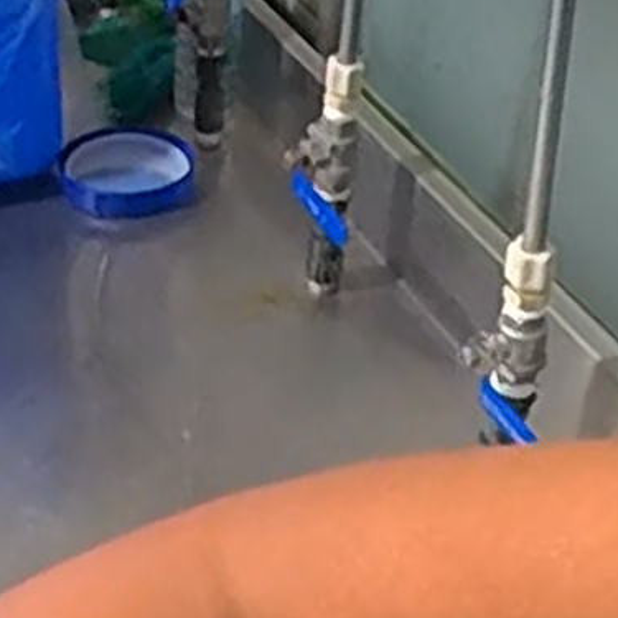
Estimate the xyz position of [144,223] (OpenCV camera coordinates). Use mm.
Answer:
(-148, -77, 1117)

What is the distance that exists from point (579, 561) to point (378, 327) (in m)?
0.800

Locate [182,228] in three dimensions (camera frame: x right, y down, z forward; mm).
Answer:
(-113, -72, 1109)

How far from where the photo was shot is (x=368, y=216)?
103.4 cm

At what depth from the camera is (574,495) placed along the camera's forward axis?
0.836ft

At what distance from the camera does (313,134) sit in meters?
0.944

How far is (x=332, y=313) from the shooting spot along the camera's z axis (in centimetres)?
103.4

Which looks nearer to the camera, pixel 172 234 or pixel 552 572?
pixel 552 572

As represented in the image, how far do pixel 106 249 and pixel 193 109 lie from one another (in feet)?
0.682

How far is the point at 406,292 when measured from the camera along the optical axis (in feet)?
3.405

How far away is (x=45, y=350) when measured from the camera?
1010 mm

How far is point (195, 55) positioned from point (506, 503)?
0.973 m

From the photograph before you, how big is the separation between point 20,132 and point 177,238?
0.558 feet

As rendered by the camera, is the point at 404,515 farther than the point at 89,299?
No

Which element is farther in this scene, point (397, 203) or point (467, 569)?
point (397, 203)

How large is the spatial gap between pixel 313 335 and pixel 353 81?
220 millimetres

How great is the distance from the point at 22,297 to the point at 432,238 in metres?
0.347

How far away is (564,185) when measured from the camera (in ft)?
3.557

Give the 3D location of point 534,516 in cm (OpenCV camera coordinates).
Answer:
(4.4, 4.0, 25.3)

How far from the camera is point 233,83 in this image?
3.964ft

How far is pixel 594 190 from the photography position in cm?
108.6
